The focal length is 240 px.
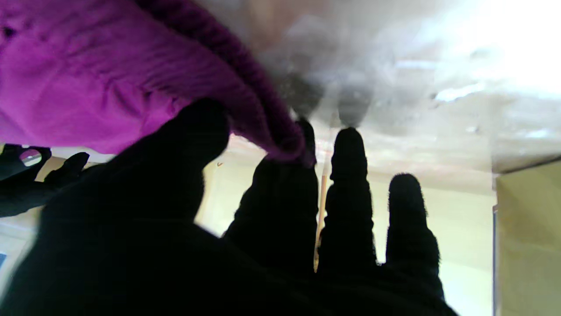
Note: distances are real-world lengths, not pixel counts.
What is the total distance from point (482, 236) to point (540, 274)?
12.23 inches

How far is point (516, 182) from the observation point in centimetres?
17.9

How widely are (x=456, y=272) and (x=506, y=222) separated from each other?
291mm

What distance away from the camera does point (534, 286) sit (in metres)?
0.155

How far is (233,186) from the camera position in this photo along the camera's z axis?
1.946ft

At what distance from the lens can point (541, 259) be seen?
0.490 ft

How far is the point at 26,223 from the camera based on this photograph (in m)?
0.631

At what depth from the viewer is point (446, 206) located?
16.36 inches

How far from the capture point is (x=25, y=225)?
2.061 ft

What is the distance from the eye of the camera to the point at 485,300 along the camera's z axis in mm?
390

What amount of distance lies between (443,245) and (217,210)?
1.575ft

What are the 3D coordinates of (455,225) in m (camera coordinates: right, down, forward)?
(0.300, 0.124, 0.414)

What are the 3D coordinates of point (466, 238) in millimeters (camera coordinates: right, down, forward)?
(316, 144, 407)

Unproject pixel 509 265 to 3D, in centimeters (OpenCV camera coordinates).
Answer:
(17.7, 8.7, 18.4)

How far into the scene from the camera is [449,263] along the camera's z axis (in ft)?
1.361
